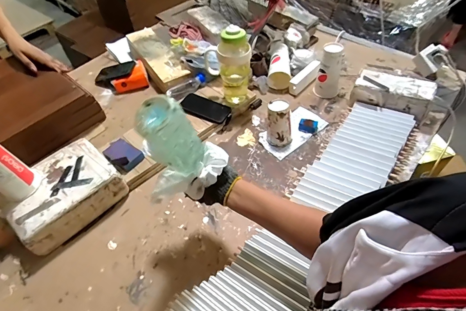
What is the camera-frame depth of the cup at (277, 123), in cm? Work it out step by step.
Edges: (279, 99), (279, 147)
Actual size parallel to the image plane ≈ 14.5 cm
Size in the image = 147 - 99 = 48 px
Focal length ≈ 300 px
Distance = focal length * actual size / size in the image = 300 * 14.5 / 48 = 90.6 cm
